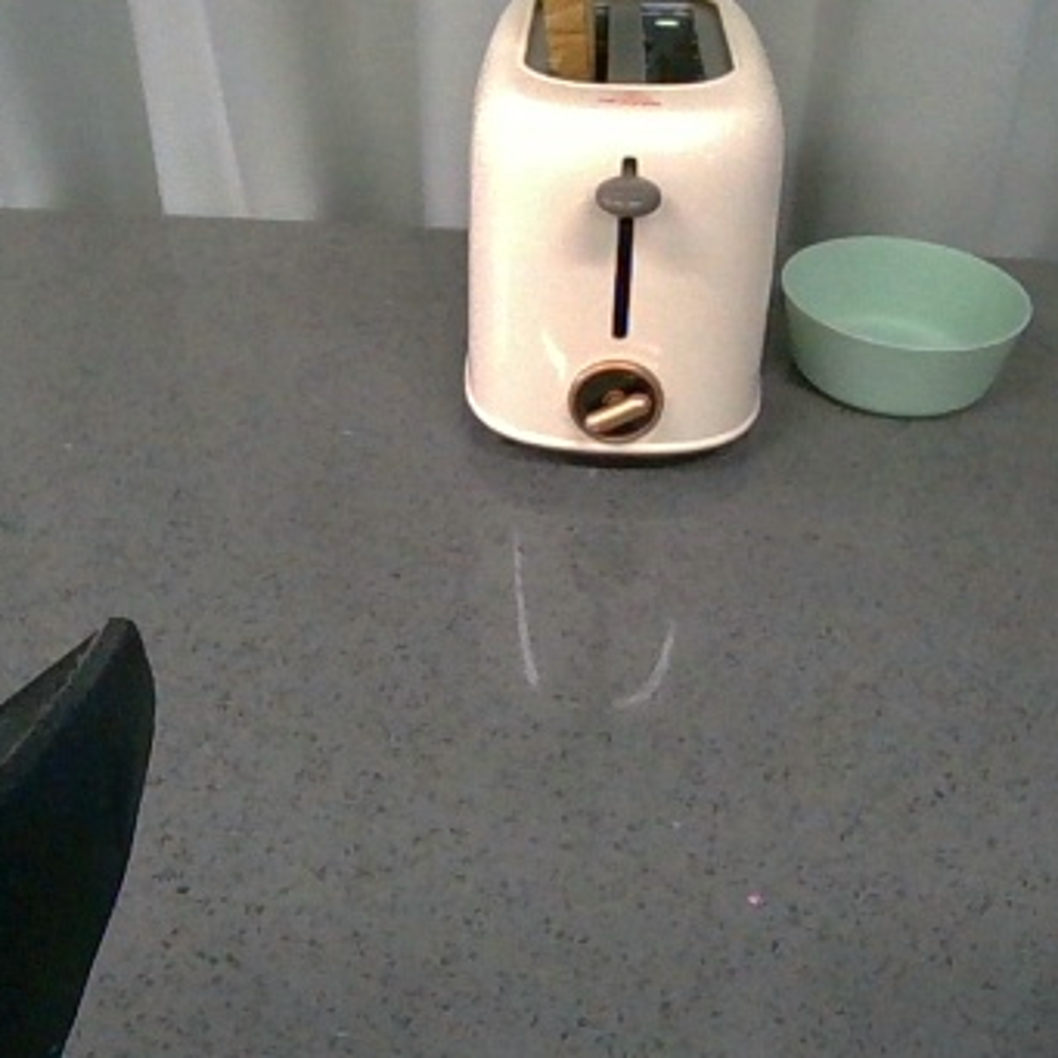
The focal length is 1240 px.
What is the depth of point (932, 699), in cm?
43.7
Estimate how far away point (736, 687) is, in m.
0.44
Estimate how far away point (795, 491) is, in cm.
54.4
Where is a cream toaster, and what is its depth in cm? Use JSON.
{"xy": [625, 190], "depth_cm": 45.8}
